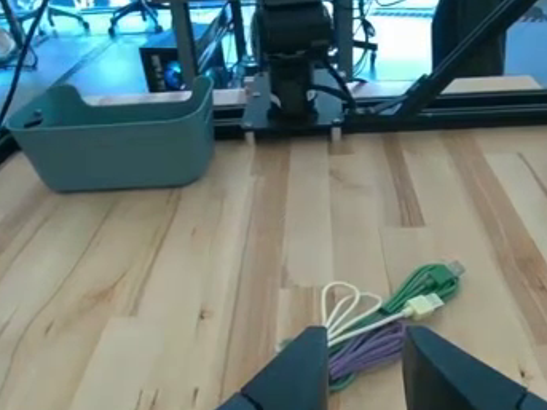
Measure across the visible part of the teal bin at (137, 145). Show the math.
Physical size ≈ 20.4 cm
Edges: (17, 142), (213, 130)
Size in pixels = √((213 − 17)² + (142 − 130)²) = 196 px
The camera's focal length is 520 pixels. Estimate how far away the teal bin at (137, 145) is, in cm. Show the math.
Depth = focal length × physical size ÷ size in pixels = 520 × 20.4 ÷ 196 = 54.1 cm
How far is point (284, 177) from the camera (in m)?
0.59
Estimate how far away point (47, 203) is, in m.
0.56
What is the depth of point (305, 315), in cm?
40.3
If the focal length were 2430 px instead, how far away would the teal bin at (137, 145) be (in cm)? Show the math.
Depth = focal length × physical size ÷ size in pixels = 2430 × 20.4 ÷ 196 = 252.9 cm
